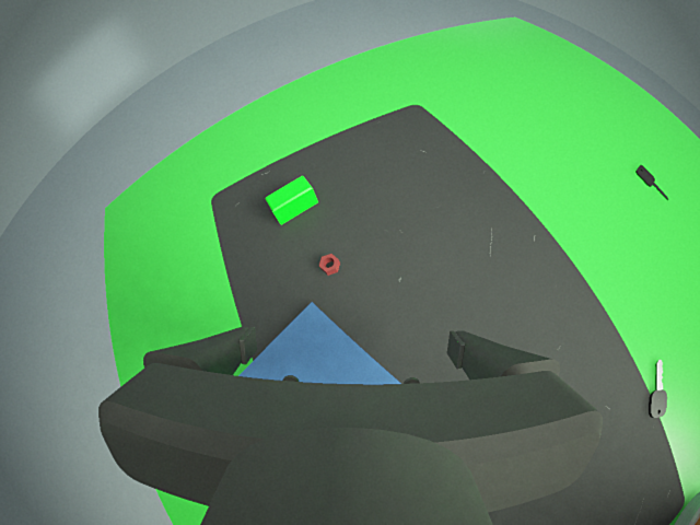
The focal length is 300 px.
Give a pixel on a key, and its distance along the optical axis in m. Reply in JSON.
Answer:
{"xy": [655, 394], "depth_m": 0.121}

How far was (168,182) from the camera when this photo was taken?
12.11 inches

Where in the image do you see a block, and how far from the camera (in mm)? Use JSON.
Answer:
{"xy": [292, 199], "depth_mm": 228}

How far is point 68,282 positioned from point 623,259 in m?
2.539

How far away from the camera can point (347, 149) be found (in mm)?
273

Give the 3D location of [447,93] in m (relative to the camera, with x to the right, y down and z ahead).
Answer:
(0.116, -0.200, 0.297)

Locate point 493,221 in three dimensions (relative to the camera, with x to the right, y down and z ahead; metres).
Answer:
(0.114, -0.032, 0.213)

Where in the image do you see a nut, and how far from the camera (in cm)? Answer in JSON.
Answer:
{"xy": [328, 259], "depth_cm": 21.8}

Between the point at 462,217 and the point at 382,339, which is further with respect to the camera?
the point at 462,217

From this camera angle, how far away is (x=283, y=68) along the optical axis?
2.003 meters

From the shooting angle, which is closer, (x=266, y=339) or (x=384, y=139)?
(x=266, y=339)

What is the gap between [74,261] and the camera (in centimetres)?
147.7

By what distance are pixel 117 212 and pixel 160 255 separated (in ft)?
0.474

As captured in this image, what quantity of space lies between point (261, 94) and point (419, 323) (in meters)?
2.187

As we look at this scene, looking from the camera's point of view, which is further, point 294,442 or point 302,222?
point 302,222

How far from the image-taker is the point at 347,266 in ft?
0.711

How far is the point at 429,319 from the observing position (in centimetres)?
18.9

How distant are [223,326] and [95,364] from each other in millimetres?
1607

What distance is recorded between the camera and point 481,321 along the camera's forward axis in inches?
7.17

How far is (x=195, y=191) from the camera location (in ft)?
0.942
